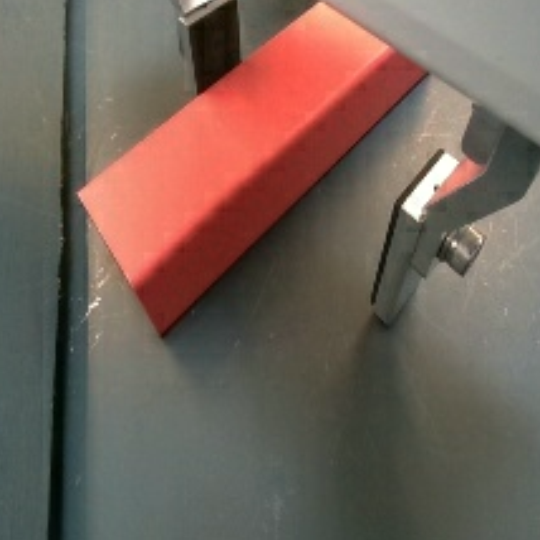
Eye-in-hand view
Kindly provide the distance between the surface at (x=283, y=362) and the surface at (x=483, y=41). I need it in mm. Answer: Around 88 millimetres.
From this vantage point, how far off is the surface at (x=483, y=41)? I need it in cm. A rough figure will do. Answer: Around 6 centimetres.
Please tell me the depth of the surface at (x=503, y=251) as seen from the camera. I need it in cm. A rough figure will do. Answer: Around 14 centimetres.
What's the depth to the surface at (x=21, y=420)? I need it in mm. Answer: Around 111 millimetres.
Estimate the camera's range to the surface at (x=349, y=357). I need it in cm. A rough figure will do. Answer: Around 13 centimetres.
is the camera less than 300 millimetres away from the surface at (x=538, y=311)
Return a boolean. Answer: True
